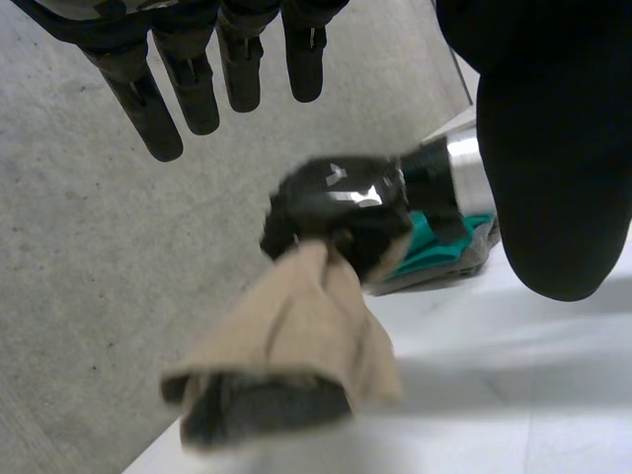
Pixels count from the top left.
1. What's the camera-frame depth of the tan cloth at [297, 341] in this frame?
23.9 cm
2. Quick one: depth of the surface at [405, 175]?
30.2 cm
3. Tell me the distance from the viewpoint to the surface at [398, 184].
29.6 cm
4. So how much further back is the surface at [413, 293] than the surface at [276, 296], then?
40.4 cm
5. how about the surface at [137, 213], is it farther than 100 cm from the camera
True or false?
false
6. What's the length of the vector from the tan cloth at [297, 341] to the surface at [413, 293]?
46.3 cm
